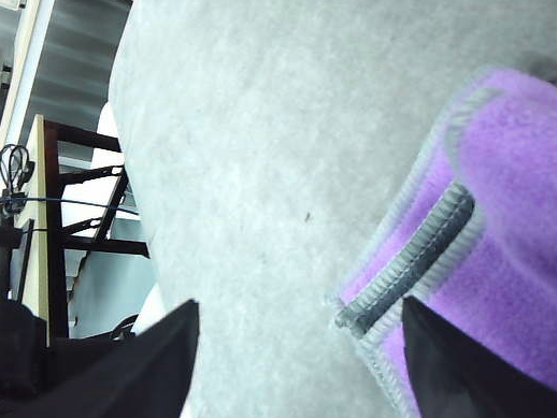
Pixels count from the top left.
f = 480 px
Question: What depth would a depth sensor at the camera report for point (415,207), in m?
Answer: 0.157 metres.

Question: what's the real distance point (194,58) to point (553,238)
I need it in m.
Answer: 0.338 metres.

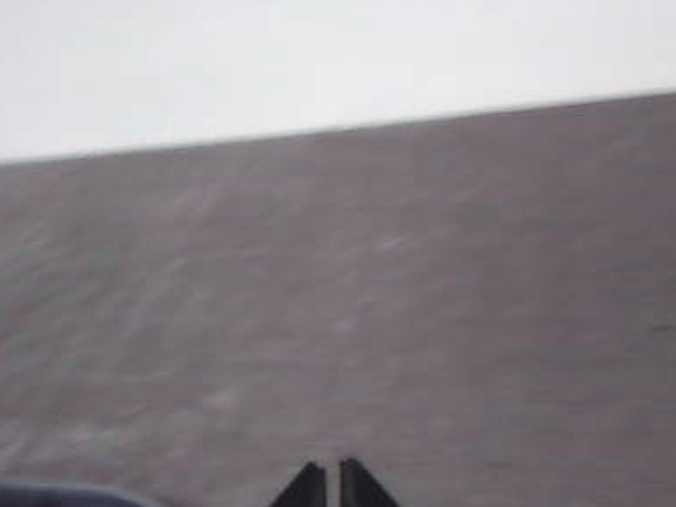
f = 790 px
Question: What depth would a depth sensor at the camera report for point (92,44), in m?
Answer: 0.750 metres.

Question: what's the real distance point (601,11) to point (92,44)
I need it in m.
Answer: 0.447 metres.

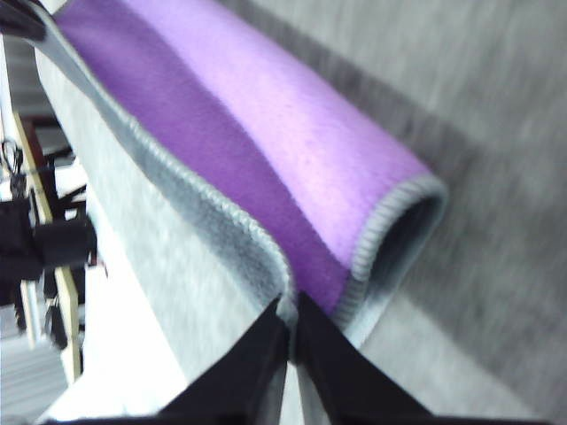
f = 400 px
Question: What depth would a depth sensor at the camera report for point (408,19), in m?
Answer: 0.113 metres.

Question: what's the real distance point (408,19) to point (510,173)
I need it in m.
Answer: 0.051 metres.

